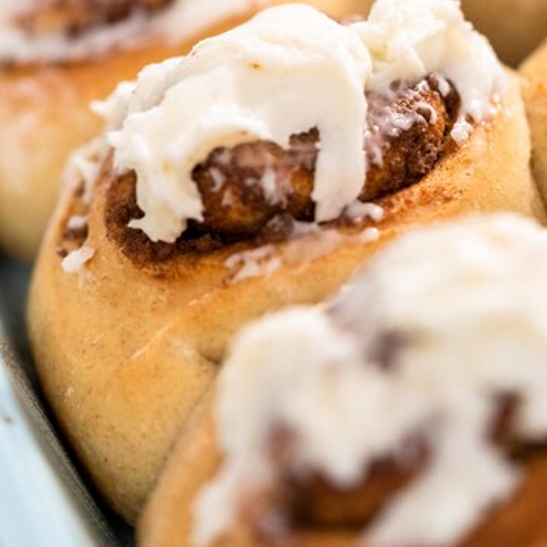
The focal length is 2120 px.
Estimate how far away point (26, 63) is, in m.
0.39
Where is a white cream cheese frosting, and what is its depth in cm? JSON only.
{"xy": [292, 95], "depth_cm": 30.5}
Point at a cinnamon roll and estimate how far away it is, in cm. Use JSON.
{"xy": [254, 202], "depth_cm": 30.4}
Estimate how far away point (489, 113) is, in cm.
32.3
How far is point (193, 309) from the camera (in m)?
0.31
